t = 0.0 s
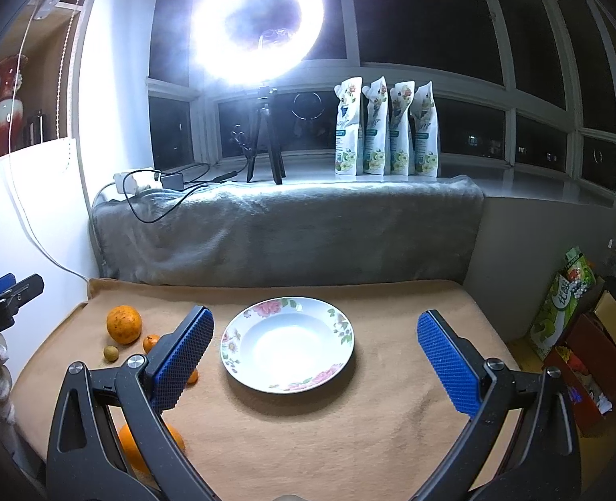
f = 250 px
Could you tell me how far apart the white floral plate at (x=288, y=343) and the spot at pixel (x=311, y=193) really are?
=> roughly 0.229 meters
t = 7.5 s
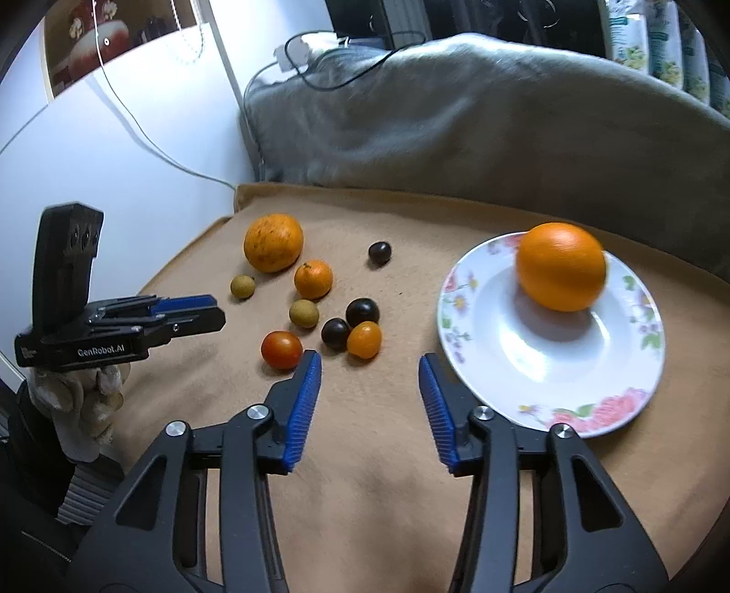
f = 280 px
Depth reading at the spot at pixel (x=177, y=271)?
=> Approximately 0.377 meters.
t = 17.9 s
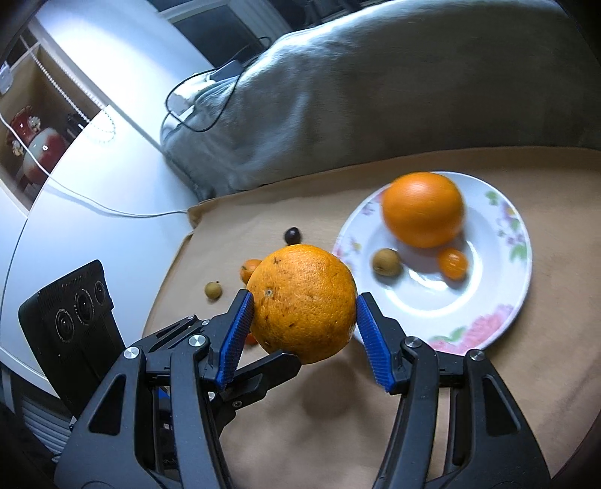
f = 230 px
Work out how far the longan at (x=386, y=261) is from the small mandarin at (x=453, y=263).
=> Looks like 0.060 meters.
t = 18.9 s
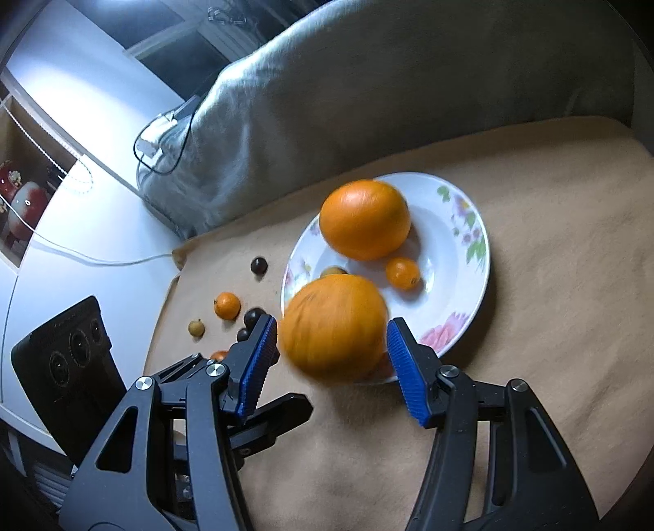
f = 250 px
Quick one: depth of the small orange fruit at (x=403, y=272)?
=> 0.178 meters from the camera.
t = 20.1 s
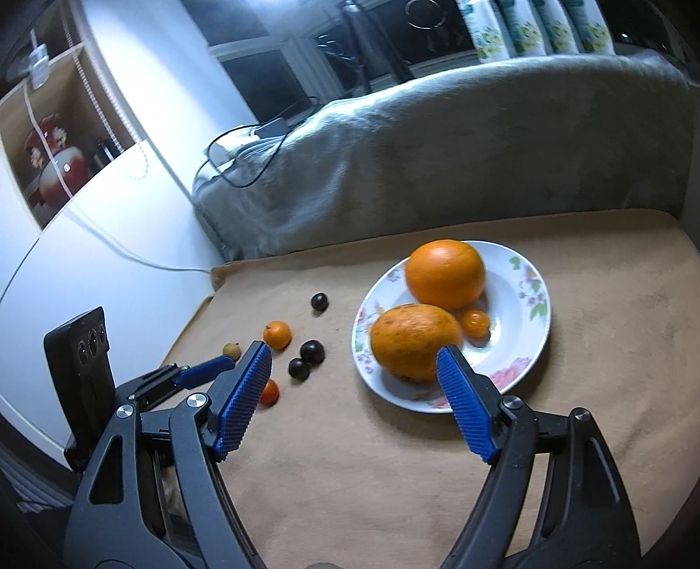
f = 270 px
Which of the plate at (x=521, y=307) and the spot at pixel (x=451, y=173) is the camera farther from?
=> the spot at pixel (x=451, y=173)
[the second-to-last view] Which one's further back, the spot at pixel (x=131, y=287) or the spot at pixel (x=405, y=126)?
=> It's the spot at pixel (x=131, y=287).
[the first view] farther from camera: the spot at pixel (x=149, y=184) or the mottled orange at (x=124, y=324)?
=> The spot at pixel (x=149, y=184).
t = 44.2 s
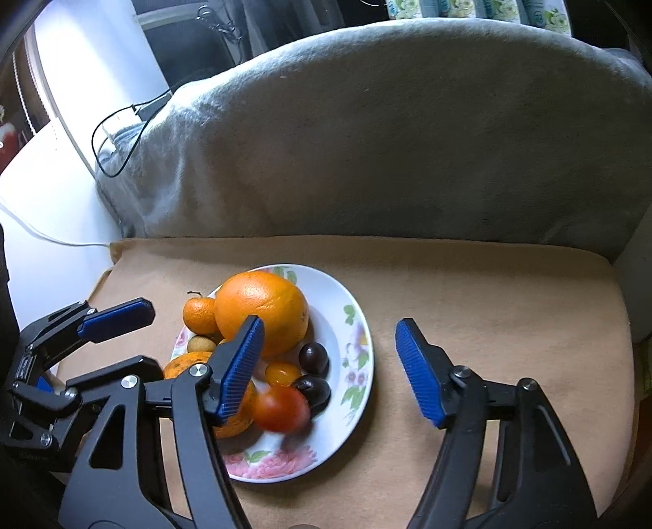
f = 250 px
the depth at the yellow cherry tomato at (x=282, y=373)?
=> 0.161 meters.
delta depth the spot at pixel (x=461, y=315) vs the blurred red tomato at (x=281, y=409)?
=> 0.041 meters, approximately.
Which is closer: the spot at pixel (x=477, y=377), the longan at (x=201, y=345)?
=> The closer one is the spot at pixel (x=477, y=377).
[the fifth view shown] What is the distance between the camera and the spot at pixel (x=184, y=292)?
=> About 0.497 meters.
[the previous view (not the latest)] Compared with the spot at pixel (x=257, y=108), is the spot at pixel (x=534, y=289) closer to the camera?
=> Yes
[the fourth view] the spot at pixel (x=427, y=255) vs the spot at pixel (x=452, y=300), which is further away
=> The spot at pixel (x=427, y=255) is further away.
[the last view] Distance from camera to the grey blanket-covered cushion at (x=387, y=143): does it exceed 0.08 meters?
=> Yes
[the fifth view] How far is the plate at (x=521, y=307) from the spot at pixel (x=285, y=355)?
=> Somewhere around 0.268 meters.
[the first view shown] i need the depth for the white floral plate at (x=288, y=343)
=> The camera is 0.339 meters from the white floral plate at (x=288, y=343).
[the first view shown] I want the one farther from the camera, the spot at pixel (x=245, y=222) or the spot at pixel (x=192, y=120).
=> Farther: the spot at pixel (x=192, y=120)
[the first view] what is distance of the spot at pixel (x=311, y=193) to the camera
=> The depth is 0.378 meters.
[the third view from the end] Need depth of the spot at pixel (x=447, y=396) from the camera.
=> That's 0.065 meters.
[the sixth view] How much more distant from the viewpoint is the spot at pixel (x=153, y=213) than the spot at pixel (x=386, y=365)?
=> The gap is 0.137 meters.
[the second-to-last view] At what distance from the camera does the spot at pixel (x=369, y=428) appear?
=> 0.202 meters or so.
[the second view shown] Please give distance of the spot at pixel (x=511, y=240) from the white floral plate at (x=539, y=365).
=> Approximately 0.110 meters.
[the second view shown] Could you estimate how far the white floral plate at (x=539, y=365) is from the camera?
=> It's 0.162 meters away.
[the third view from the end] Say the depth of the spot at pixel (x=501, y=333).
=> The depth is 0.129 meters.
